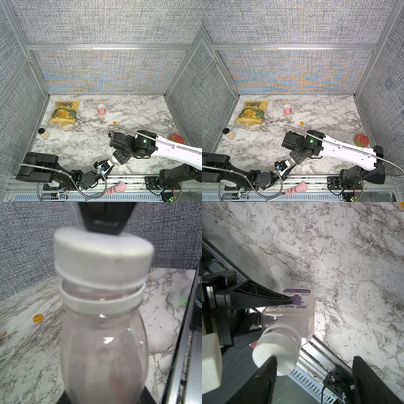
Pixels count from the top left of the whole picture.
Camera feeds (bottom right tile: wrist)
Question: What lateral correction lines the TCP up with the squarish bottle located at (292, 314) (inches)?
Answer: 1.4 inches to the left.

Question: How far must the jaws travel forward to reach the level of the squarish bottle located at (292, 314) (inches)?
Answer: Approx. 2.8 inches.

